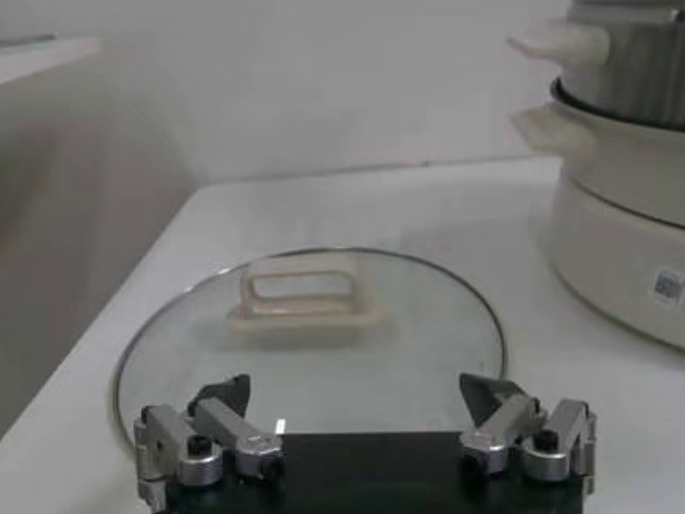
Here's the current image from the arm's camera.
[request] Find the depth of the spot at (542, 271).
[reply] 45.6 centimeters
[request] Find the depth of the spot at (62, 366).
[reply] 40.1 centimeters
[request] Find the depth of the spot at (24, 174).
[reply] 74.1 centimeters
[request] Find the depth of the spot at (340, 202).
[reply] 63.2 centimeters
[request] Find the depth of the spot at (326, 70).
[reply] 66.9 centimeters
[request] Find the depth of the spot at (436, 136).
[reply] 70.0 centimeters
